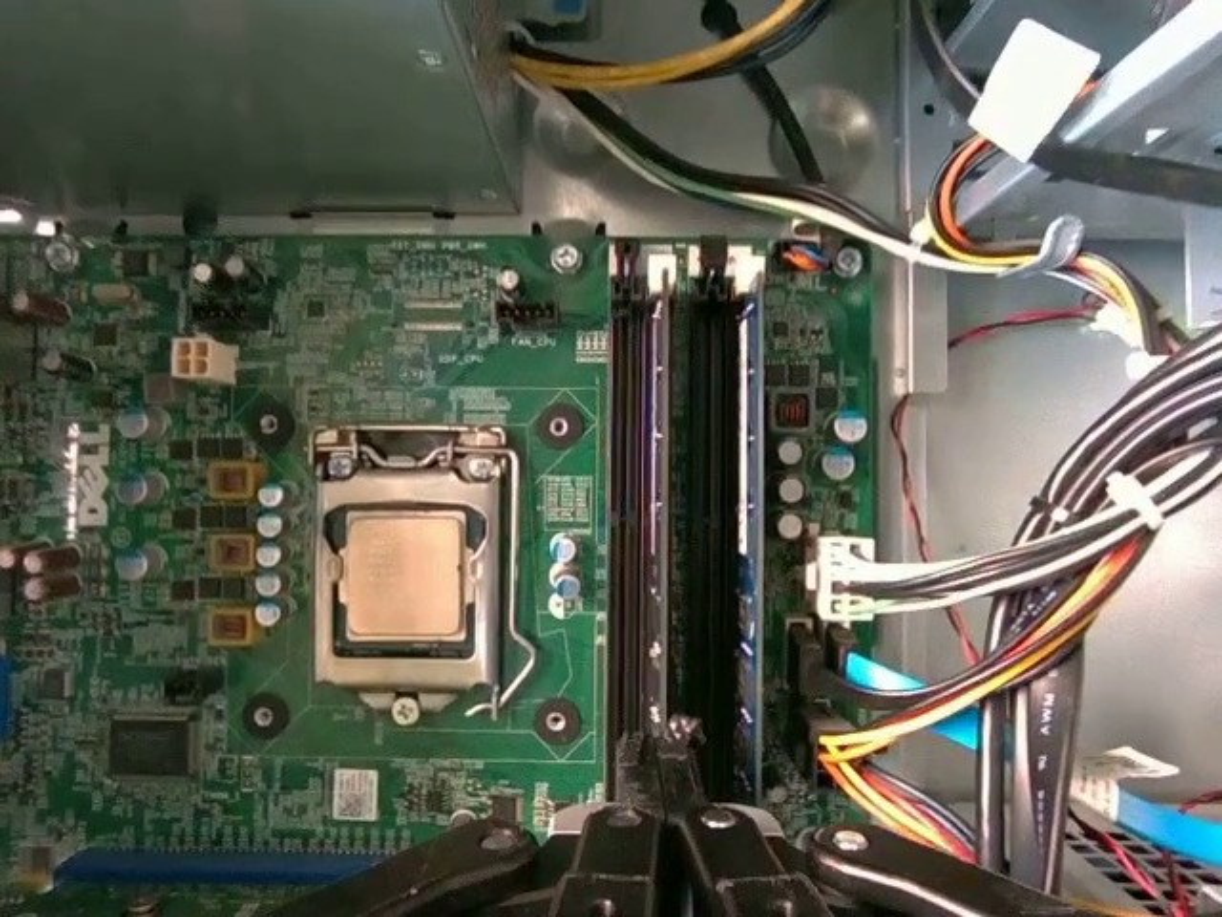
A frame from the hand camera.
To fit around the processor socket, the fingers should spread 5 cm.
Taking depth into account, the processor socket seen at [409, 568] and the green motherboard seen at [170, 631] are 7 cm apart.
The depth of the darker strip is 19 cm.
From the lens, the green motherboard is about 19 cm away.
